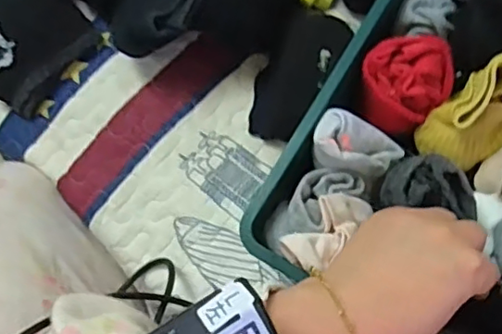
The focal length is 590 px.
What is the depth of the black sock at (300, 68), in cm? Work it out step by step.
Edge pixels: (330, 14), (255, 136)
Actual size: about 10.6 cm
Apparent size = sqrt((330 - 255)^2 + (136 - 14)^2) = 143 px
Distance = focal length * actual size / apparent size = 590 * 10.6 / 143 = 43.7 cm
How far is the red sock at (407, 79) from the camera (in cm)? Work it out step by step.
Edge pixels: (407, 35), (407, 136)
Actual size: about 6.7 cm
Apparent size = 136 - 35 = 101 px
Distance = focal length * actual size / apparent size = 590 * 6.7 / 101 = 39.1 cm
